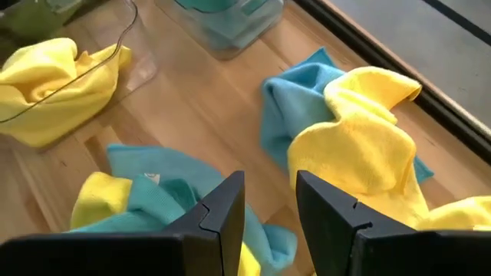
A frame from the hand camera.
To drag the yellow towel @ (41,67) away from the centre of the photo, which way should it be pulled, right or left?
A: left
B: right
A
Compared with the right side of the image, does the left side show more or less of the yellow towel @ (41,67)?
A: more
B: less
A
